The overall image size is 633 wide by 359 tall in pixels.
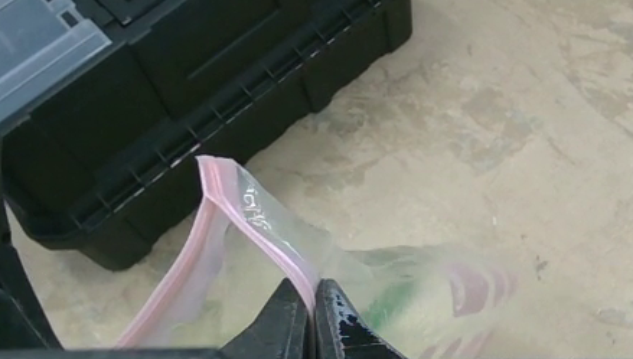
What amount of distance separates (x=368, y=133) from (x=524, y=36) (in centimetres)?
19.1

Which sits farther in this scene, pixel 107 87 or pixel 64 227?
pixel 64 227

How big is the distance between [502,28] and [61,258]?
49.5 centimetres

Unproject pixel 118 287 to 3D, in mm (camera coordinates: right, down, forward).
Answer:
(-179, 97, 575)

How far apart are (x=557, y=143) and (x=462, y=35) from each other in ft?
0.525

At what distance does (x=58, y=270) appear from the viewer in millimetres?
598

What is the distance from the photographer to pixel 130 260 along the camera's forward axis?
57.2 cm

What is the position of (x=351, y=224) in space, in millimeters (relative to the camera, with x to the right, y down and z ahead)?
(31, 39, 559)

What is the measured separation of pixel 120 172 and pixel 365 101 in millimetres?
255

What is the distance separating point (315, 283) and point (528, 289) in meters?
0.406

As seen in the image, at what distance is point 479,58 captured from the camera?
623 mm

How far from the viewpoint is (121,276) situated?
580mm

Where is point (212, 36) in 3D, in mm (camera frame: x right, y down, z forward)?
(-79, -109, 472)

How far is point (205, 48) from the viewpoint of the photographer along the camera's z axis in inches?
18.65

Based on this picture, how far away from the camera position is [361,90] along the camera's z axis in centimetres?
63.3

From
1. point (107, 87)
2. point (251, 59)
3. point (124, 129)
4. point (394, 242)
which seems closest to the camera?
point (107, 87)

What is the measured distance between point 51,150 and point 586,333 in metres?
0.412

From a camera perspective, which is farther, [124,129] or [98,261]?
[98,261]

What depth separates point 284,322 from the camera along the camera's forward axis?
10.7cm

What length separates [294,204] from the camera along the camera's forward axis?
0.582m

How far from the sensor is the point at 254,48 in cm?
50.1

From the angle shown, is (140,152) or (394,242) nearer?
(140,152)

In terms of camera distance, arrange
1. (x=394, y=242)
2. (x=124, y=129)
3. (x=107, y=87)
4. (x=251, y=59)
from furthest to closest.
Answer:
1. (x=394, y=242)
2. (x=251, y=59)
3. (x=124, y=129)
4. (x=107, y=87)
